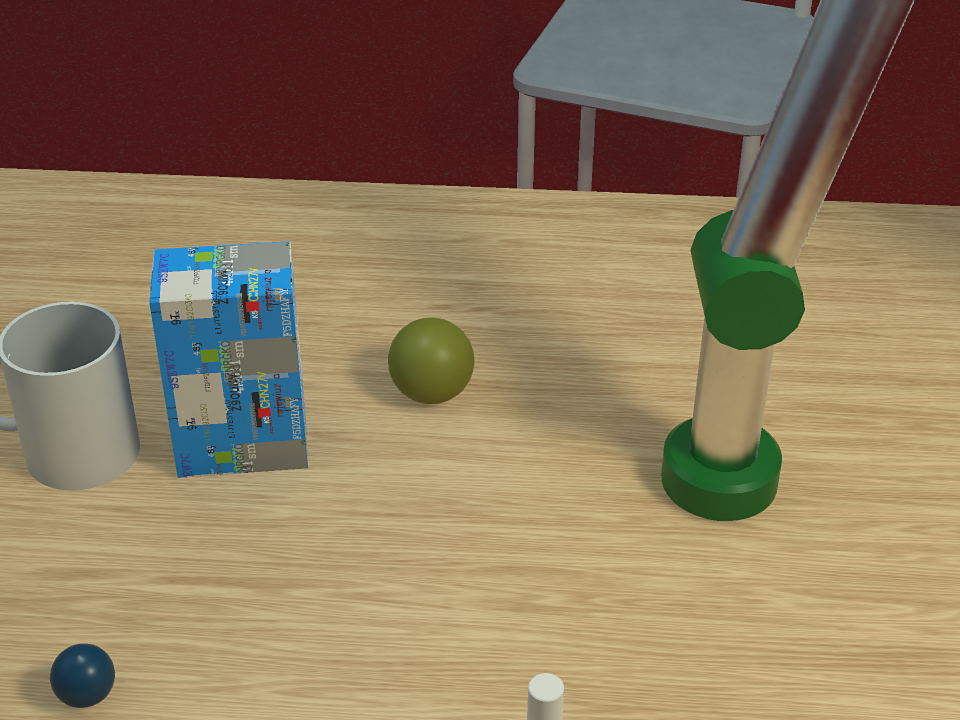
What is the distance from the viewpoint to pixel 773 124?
0.96 metres

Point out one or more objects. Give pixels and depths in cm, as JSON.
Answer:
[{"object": "box", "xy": [230, 357], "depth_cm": 109.2}]

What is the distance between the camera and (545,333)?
4.242 ft

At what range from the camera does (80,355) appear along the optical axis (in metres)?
1.17

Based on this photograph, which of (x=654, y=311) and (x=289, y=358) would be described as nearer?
(x=289, y=358)

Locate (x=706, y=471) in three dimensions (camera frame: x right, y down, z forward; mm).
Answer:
(160, 79, 1114)

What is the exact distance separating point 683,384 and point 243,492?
1.165ft

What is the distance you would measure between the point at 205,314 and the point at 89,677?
252 millimetres

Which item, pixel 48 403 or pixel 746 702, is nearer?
pixel 746 702

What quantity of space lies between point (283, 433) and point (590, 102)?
1.53 meters

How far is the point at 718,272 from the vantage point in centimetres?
100.7

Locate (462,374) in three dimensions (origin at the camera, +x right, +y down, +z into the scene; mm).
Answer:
(-13, 11, 1191)

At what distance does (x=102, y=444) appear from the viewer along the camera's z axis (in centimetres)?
113.1

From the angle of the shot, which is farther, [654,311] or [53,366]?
[654,311]

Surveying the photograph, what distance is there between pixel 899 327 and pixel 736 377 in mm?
300

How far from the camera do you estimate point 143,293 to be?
4.378 feet

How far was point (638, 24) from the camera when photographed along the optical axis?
273.7 cm

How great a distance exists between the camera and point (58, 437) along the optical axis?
1115 mm
